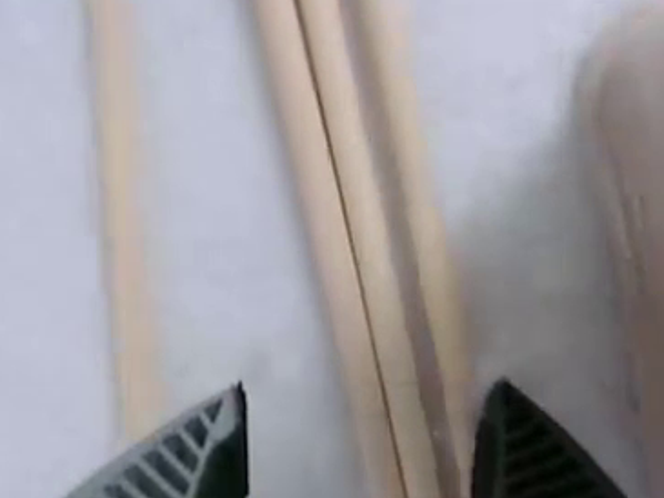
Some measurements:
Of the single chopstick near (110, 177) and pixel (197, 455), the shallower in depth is pixel (197, 455).
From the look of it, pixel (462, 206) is 13.5 cm from the camera.
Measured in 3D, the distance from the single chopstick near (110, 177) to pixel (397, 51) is 5.1 cm.
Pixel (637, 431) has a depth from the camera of 13.4 cm.
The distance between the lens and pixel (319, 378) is 13.5 cm.
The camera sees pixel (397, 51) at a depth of 13.4 cm.
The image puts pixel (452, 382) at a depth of 13.4 cm.
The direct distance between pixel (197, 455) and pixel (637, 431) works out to 7.2 cm.
